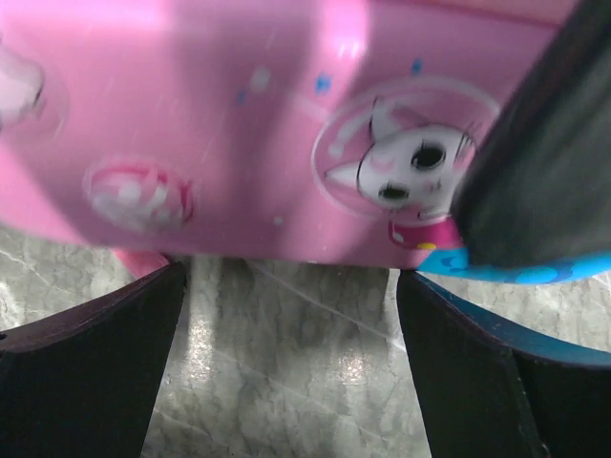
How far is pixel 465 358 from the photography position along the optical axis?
85 mm

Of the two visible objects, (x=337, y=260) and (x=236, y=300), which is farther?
(x=236, y=300)

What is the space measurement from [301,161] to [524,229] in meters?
0.046

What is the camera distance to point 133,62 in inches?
2.49

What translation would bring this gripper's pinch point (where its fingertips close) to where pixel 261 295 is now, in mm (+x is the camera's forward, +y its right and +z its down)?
(9, -12, 9)

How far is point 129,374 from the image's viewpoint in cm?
10.4

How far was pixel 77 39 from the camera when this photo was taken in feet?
0.198

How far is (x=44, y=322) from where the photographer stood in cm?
8.9

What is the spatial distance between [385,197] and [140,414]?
97 mm

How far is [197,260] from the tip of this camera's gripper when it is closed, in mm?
39

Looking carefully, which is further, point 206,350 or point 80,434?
point 206,350

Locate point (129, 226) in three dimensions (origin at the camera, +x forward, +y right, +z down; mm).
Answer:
(97, -46, -1)

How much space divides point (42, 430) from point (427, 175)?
9.3 cm

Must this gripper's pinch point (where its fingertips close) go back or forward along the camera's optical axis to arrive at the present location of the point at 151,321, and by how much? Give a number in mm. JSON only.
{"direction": "back", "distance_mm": 31}

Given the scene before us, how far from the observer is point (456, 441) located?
9.0cm

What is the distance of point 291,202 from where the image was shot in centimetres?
9.0

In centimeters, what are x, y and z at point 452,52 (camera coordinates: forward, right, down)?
(6.2, 2.5, -3.0)

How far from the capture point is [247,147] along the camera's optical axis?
7.7 cm

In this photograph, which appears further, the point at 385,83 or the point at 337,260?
the point at 337,260

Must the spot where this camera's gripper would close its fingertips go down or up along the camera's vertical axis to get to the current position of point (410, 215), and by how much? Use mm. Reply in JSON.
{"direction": "up", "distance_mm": 22}

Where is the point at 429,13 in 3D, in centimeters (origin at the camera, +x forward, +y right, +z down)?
(6.0, 2.0, -3.5)

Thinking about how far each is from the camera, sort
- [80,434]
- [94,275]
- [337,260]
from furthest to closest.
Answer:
[94,275] → [337,260] → [80,434]

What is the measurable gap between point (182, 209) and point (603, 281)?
7.65 inches

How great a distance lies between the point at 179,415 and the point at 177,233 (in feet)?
0.325

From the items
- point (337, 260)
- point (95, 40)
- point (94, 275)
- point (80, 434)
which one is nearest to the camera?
point (95, 40)

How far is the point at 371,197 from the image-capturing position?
0.288 ft

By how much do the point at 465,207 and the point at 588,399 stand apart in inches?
1.21
